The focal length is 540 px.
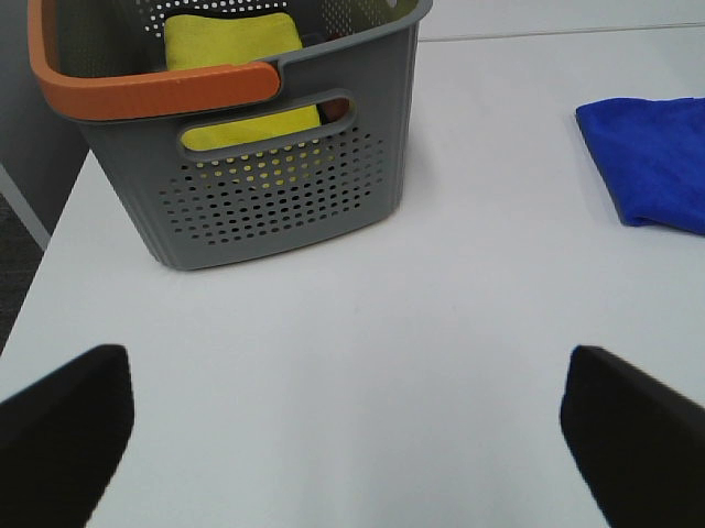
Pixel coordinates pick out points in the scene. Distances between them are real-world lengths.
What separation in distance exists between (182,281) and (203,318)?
0.042 metres

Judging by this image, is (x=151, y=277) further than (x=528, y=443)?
Yes

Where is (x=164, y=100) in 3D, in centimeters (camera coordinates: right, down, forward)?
(-10.1, -7.6, 29.7)

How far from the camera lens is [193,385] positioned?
0.372 meters

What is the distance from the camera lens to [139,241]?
0.460 m

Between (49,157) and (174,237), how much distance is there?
507 millimetres

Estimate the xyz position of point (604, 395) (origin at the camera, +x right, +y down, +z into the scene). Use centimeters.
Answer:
(4.9, 3.0, 10.5)

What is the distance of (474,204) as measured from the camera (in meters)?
0.458

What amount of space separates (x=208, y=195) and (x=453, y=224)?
19.6 centimetres

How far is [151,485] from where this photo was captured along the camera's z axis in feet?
1.091

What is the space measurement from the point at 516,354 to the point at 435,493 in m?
0.106

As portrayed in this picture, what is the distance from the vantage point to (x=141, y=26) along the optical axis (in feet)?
1.839

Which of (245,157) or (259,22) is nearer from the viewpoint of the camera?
(245,157)

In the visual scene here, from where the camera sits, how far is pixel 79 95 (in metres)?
0.291

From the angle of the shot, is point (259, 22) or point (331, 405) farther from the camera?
point (259, 22)

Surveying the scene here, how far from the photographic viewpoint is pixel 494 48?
0.609m

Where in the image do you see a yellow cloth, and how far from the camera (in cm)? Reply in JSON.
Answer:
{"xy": [234, 45], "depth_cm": 53.7}

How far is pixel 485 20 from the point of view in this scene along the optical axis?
653 millimetres
